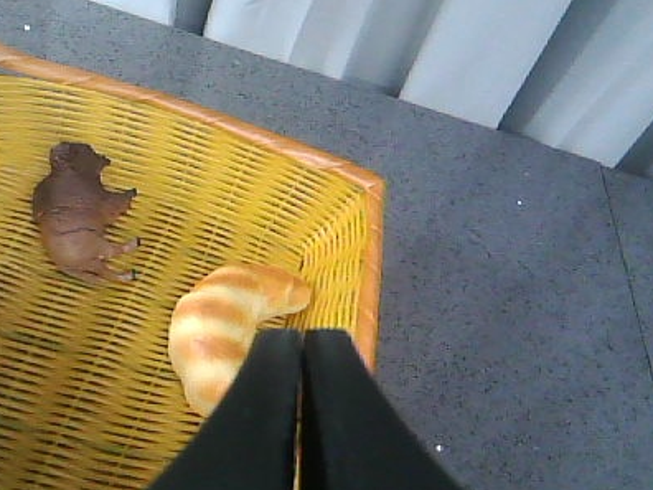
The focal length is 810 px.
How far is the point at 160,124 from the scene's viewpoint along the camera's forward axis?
528 mm

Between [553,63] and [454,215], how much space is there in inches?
6.77

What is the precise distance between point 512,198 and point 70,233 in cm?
37.5

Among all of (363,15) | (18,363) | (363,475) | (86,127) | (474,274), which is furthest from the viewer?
(363,15)

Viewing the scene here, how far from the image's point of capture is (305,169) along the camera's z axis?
0.545 meters

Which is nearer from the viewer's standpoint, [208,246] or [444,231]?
[208,246]

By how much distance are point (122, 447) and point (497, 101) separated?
45.0 centimetres

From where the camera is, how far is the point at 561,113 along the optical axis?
736mm

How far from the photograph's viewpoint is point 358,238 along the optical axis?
522mm

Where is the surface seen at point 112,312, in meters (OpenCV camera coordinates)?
(-0.128, 0.040, 0.487)

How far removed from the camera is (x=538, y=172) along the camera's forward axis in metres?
0.725

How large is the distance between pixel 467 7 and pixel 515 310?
0.809 ft

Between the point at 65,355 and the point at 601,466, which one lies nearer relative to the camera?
the point at 65,355

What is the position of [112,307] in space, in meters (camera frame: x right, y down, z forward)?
(-0.128, 0.038, 0.489)

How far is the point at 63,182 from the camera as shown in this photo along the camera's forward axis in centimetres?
49.3

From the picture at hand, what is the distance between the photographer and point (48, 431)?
1.415 ft

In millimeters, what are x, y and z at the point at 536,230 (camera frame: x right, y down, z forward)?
(172, -13, 674)

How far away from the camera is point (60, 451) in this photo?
0.427 metres

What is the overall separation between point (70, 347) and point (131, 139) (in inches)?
5.70

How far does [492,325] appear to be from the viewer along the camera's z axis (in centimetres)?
59.4

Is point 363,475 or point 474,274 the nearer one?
point 363,475

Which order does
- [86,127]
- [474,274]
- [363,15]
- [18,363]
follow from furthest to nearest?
[363,15] > [474,274] > [86,127] > [18,363]

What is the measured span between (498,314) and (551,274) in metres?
0.073
